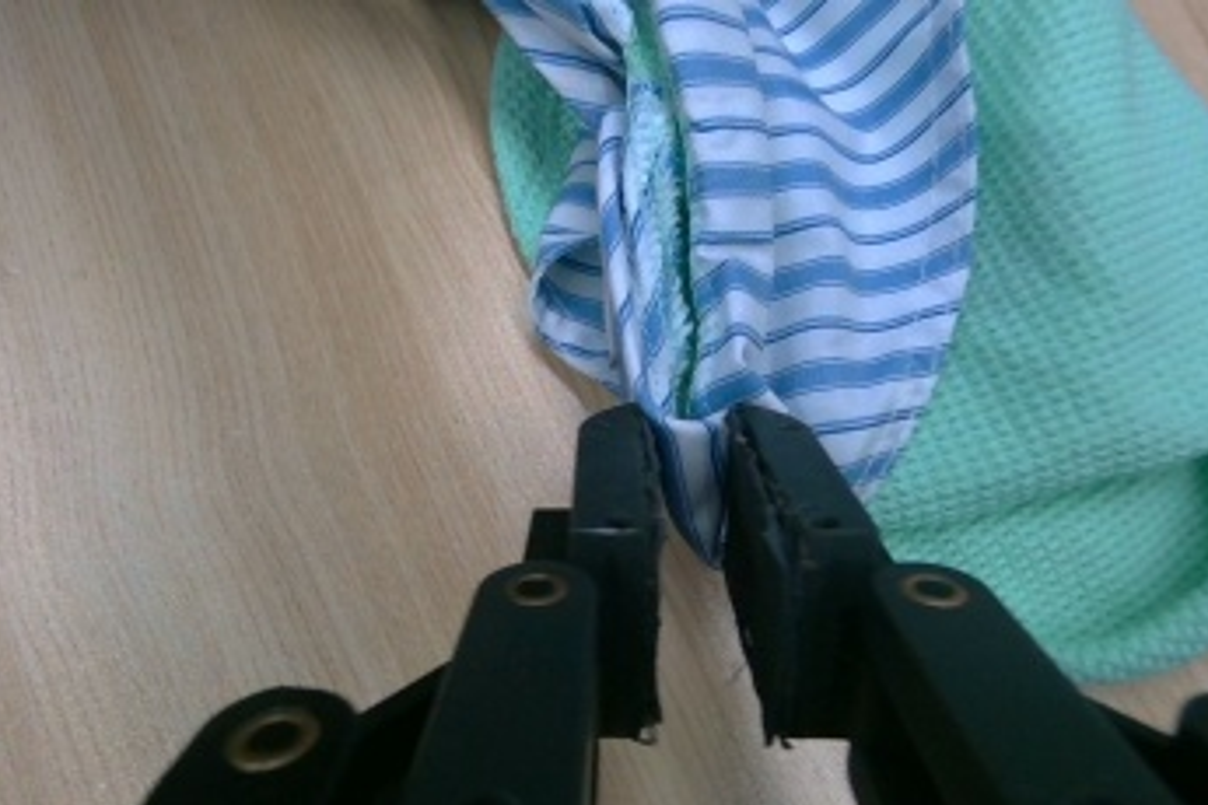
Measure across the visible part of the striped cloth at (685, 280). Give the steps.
Physical size ~ 6.4 cm
Endpoints: (533, 280), (964, 280)
Size in the image = 964 - 533 = 431 px
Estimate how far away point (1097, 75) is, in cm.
12.2
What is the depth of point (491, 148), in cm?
14.5
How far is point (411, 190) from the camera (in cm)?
14.2
